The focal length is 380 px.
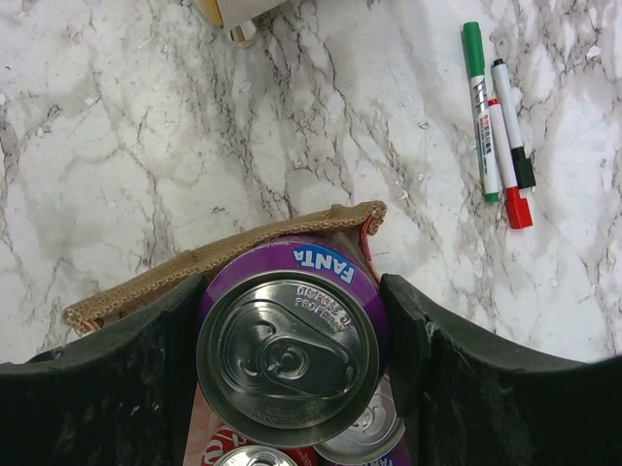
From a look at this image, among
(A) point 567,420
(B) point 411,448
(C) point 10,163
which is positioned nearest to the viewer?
(A) point 567,420

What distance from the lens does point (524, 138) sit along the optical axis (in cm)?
30.8

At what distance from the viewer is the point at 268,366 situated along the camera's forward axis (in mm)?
110

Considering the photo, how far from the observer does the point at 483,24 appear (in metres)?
0.303

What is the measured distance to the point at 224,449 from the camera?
0.198 m

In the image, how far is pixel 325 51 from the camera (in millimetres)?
300

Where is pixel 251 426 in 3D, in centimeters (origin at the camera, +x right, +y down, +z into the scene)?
(-1.8, 5.7, 11.2)

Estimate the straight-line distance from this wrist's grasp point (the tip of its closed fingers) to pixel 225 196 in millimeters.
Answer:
173

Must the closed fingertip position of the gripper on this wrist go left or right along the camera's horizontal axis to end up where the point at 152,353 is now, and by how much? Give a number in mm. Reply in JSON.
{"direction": "left", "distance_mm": 30}

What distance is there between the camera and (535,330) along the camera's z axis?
0.316 m

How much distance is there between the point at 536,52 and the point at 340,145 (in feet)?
0.578

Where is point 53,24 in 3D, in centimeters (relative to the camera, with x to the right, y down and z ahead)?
(-20.1, -16.3, 29.3)

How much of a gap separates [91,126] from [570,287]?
16.10 inches

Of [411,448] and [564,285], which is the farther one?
[564,285]

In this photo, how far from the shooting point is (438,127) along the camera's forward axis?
0.306 meters

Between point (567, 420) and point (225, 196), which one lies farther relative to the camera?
point (225, 196)

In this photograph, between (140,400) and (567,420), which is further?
(140,400)

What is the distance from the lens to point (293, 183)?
0.304 metres

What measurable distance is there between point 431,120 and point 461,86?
0.036m

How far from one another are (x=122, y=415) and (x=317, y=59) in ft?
0.945

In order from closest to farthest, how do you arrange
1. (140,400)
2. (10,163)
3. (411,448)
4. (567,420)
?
(567,420)
(140,400)
(411,448)
(10,163)

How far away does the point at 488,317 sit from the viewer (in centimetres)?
31.4

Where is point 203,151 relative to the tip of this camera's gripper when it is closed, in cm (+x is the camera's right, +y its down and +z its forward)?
(-7.9, -8.4, 15.2)

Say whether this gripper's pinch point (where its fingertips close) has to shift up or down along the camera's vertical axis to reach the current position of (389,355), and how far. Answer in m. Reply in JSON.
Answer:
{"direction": "down", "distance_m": 0.021}

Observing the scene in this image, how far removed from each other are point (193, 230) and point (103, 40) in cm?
16.4

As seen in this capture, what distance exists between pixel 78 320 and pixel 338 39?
26.7 centimetres

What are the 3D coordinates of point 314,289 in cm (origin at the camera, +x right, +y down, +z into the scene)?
(0.0, 1.6, 11.2)
